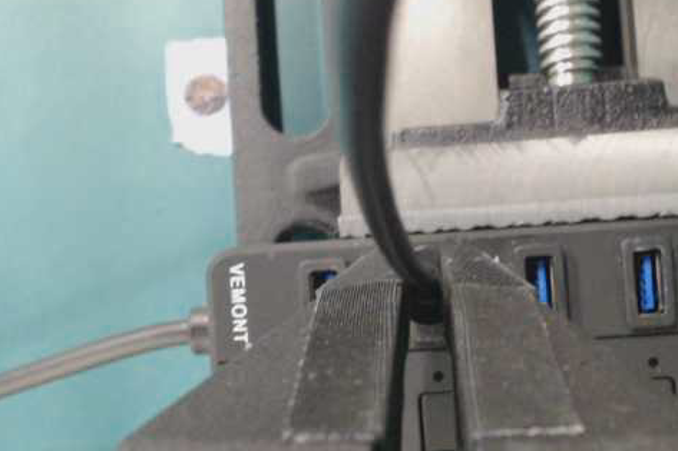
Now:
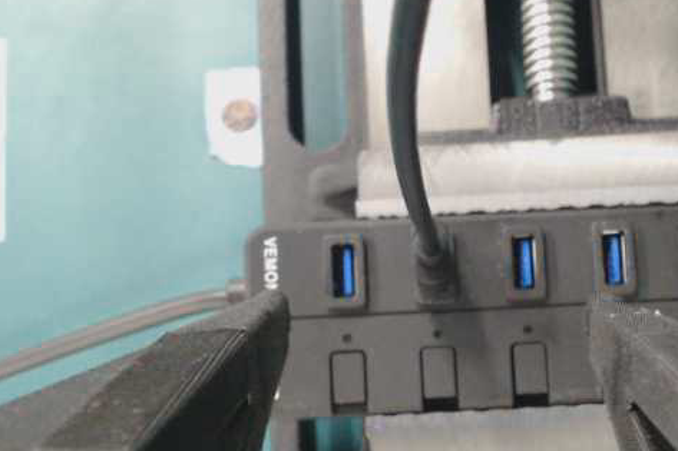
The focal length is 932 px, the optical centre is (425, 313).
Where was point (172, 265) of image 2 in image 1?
[134, 273]
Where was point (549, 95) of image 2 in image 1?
[568, 78]
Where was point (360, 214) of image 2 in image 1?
[344, 231]
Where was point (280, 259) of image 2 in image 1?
[249, 290]
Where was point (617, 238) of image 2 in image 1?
[651, 256]
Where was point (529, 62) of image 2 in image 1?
[544, 36]
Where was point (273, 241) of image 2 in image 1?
[240, 268]
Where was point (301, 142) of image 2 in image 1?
[278, 127]
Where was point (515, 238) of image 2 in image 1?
[529, 258]
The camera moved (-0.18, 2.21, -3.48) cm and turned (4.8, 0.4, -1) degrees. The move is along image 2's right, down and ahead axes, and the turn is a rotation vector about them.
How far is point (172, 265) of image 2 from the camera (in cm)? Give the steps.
Same point in image 1: (134, 273)
Lens distortion: small
Corrected for the turn = (134, 273) rotated by (-4.8, -0.4, 1) degrees = (127, 346)
Shift in y = 346 - 265 = 81 px
Pixels from centre = 346 - 313 = 33 px
Depth = (focal length * move down - pixels from centre * move ahead) / shift = (932 * 2.21 - 33 * (-3.48)) / 81 = (2059.72 - (-114.84)) / 81 = 2174.56 / 81 = 26.8 cm
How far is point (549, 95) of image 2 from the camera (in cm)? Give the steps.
Same point in image 1: (568, 78)
Lens distortion: small
Corrected for the turn = (568, 78) rotated by (-4.8, -0.4, 1) degrees = (562, 162)
Shift in y = 162 - 95 = 67 px
Pixels from centre = 162 - 313 = -151 px
Depth = (focal length * move down - pixels from centre * move ahead) / shift = (932 * 2.21 - (-151) * (-3.48)) / 67 = (2059.72 - 525.48) / 67 = 1534.24 / 67 = 22.9 cm
